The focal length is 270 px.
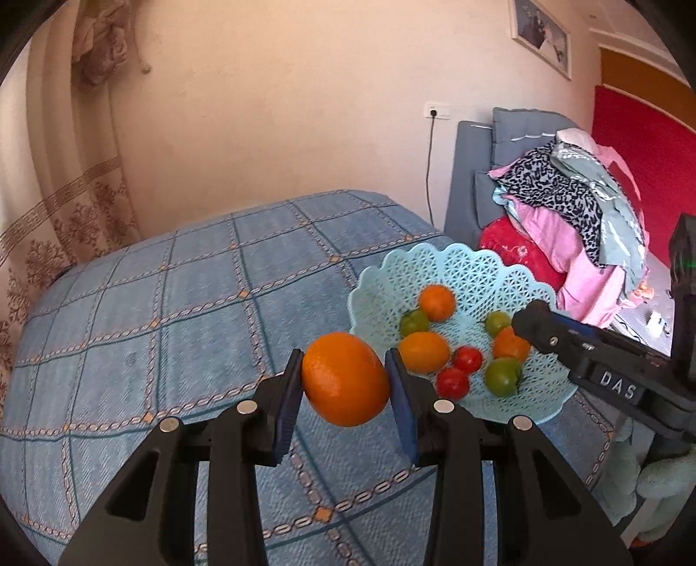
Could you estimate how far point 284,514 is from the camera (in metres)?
0.135

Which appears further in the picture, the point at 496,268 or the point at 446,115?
the point at 446,115

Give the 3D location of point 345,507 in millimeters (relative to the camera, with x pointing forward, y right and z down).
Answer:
(140, 0, 153)

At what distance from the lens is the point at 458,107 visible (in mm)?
1170

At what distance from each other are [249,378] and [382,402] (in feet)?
0.546

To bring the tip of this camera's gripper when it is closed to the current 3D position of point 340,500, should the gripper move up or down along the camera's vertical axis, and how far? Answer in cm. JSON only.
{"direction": "down", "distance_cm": 11.5}

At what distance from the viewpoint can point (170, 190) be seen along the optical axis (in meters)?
0.906

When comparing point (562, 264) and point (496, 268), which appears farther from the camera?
point (562, 264)

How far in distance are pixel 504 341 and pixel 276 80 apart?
1.163 metres

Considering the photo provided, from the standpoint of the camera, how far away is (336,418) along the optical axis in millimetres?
96

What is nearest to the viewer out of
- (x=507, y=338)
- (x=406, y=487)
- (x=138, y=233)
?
(x=406, y=487)

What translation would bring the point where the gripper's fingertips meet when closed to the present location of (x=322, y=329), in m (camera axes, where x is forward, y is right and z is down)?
(0.140, -0.023, 0.008)

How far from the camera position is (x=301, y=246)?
1.275 feet

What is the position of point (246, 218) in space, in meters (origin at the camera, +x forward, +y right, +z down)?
(0.491, -0.195, -0.136)

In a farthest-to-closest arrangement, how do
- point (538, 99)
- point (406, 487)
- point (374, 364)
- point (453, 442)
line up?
point (538, 99) > point (406, 487) > point (374, 364) > point (453, 442)

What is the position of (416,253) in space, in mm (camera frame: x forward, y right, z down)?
(280, 76, -37)

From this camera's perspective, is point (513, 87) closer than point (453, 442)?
No

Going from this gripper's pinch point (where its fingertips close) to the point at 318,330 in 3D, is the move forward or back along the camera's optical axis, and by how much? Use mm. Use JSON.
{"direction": "forward", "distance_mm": 139}

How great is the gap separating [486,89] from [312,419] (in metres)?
1.853

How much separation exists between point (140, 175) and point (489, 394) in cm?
128.0

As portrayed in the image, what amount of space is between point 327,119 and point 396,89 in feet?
1.286

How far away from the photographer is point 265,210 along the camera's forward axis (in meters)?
0.511

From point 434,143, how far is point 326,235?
124.2cm

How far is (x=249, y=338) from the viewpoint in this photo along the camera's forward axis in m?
0.260

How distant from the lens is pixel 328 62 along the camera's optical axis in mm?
843

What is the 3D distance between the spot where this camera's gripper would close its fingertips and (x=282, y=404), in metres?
0.053

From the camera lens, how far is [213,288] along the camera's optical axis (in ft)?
1.054
